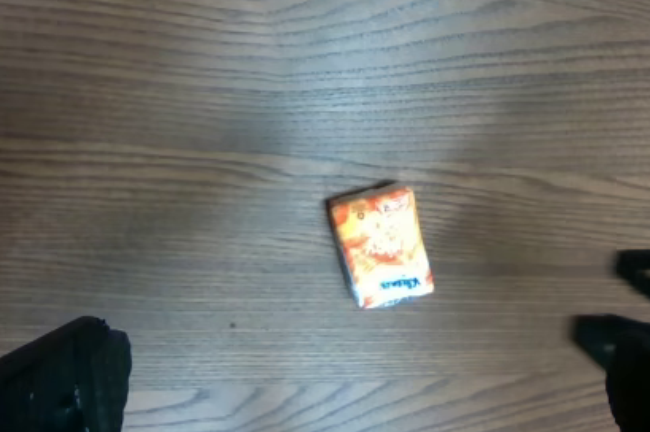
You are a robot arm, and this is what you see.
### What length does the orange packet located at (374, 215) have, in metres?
From one end to the other, the orange packet located at (374, 215) is roughly 0.078 metres.

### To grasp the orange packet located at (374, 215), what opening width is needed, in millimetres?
The real width of the orange packet located at (374, 215) is roughly 52 millimetres.

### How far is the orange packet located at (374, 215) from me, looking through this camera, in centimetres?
Relative to the camera, the orange packet located at (374, 215) sits at a depth of 32.5 centimetres.

